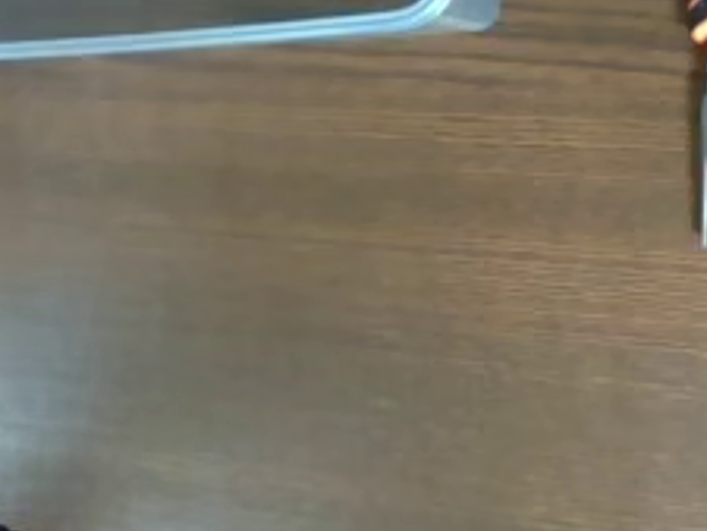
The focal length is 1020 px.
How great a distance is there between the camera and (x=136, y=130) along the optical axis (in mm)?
457

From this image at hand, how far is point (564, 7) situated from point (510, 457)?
0.178m

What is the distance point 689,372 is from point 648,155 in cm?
8.4

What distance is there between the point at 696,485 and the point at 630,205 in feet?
0.362

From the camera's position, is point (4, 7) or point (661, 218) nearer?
point (661, 218)

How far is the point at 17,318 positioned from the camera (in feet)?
1.604

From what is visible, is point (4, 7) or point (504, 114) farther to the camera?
point (4, 7)

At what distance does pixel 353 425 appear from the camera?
1.415ft

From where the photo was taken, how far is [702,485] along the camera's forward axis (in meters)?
0.379

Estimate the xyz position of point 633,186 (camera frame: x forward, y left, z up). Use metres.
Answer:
(0.378, -0.108, 0.030)

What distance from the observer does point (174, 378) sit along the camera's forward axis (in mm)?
462

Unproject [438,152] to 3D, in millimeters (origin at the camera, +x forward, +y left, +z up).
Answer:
(407, -35, 45)

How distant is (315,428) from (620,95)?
18.6cm

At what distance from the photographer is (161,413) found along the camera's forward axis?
1.527 ft

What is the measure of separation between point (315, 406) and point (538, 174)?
13.6 cm

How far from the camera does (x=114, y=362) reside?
1.548ft

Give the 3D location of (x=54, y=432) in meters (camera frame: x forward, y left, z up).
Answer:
(0.487, 0.129, -0.074)

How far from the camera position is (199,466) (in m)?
0.461

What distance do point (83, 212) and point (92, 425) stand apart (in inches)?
3.72

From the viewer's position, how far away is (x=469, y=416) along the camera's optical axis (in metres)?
0.412
